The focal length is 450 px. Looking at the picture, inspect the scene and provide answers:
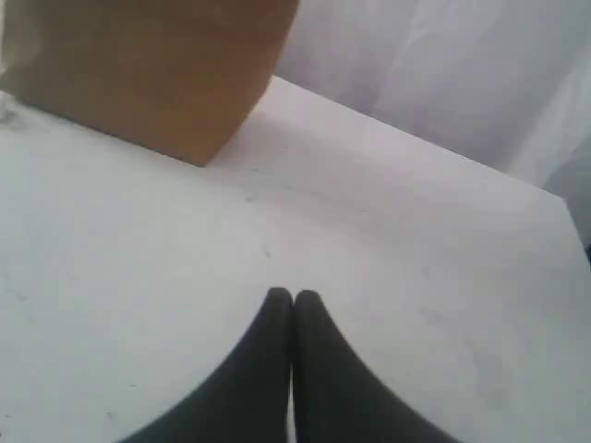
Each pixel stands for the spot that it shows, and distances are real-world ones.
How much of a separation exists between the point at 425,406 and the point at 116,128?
35.2 cm

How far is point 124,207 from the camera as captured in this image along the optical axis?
14.47 inches

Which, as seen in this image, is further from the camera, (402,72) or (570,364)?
(402,72)

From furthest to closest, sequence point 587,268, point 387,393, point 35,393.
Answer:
point 587,268 → point 35,393 → point 387,393

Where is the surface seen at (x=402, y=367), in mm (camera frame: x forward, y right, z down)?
(328, 77, 118)

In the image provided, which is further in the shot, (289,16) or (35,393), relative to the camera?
(289,16)

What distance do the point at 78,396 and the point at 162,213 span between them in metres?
0.161

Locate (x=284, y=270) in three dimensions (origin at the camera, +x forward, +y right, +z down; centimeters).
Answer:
(36.8, -0.8, 5.6)

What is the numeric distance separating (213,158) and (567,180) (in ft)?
1.920

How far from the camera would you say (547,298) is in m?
0.448

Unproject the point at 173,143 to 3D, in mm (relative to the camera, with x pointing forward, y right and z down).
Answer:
(432, -115, -56)

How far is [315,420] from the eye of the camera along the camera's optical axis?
0.213 ft

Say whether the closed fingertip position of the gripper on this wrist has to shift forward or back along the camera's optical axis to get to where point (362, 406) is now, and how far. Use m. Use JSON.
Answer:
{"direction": "back", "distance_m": 0.051}

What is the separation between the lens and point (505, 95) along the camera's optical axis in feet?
2.309

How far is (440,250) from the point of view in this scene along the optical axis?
1.506 ft

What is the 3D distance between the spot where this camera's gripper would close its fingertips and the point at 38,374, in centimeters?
19.8

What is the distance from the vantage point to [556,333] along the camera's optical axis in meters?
0.410

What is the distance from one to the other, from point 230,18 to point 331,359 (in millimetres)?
338

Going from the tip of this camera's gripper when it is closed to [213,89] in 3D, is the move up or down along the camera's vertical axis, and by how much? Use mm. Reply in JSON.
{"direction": "up", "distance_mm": 131}

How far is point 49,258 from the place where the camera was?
30.8 cm

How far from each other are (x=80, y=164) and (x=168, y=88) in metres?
0.100

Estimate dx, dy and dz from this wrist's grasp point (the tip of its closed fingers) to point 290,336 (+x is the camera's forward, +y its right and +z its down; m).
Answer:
(-0.027, 0.000, -0.005)

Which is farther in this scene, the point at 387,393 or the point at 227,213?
the point at 227,213

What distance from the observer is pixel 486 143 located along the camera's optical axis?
0.751 metres

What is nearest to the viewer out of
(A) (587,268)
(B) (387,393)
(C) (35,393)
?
(B) (387,393)

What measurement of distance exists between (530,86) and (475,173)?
0.181 m

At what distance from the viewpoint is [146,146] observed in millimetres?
438
